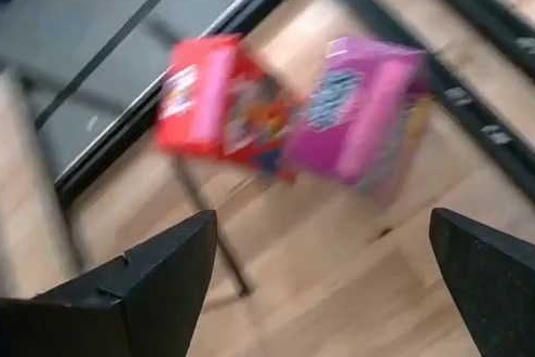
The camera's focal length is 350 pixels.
- In the wrist camera image, does the pink Raisin Bran box seen at (363, 115) need to be moved right or left to be at the red cereal box seen at (228, 107)?
= left
- Would the red cereal box seen at (228, 107) turn out narrow enough for fingers spreading to 12 centimeters?
= yes
